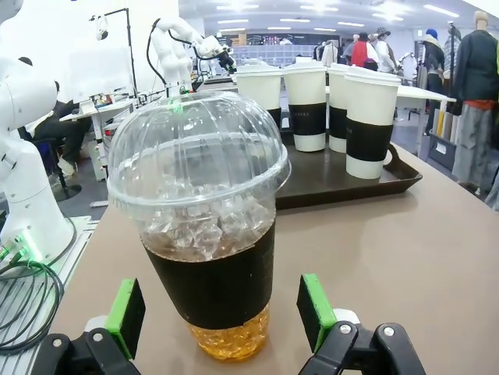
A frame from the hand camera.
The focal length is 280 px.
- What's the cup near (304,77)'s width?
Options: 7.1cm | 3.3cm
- 7.1cm
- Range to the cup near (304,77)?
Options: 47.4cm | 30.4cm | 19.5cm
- 47.4cm
